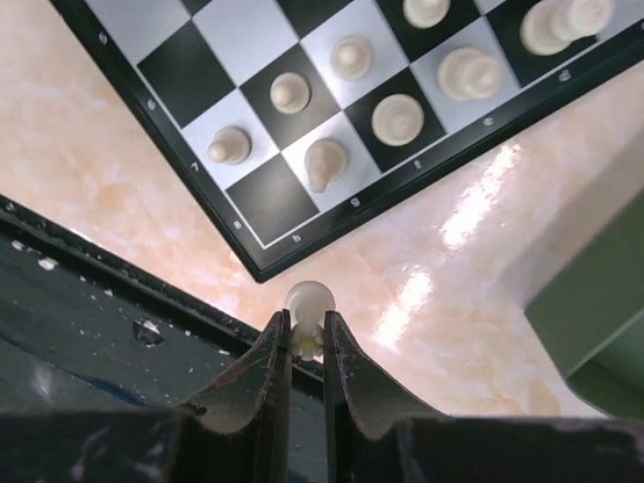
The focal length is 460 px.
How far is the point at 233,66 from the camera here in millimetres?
188

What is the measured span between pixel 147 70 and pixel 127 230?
0.084 metres

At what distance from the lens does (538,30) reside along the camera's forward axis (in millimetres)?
163

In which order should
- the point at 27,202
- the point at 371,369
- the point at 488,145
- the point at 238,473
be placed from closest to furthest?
1. the point at 238,473
2. the point at 371,369
3. the point at 488,145
4. the point at 27,202

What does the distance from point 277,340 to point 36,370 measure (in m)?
0.225

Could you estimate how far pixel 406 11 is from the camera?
172 mm

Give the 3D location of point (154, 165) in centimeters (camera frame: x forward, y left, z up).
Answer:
(22.3, 8.2, 3.7)

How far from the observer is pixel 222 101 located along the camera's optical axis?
193 millimetres

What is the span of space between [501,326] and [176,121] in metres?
0.185

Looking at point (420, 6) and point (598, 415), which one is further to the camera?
point (598, 415)

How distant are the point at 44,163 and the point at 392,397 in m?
0.223

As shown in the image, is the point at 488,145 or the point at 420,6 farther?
the point at 488,145

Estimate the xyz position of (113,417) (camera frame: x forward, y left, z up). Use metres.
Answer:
(0.033, 0.016, -0.013)

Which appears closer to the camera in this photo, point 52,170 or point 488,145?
point 488,145

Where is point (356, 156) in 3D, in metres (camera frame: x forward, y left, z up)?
(0.195, -0.015, 0.036)

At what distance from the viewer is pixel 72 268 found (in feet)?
0.807

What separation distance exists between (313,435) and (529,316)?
139 mm

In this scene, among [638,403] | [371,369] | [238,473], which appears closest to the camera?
[238,473]

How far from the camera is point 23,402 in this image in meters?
0.271

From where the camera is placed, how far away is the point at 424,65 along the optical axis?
0.592 feet

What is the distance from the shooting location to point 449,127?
18.7cm

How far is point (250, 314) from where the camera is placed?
24.4 cm

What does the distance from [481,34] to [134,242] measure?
0.188 meters
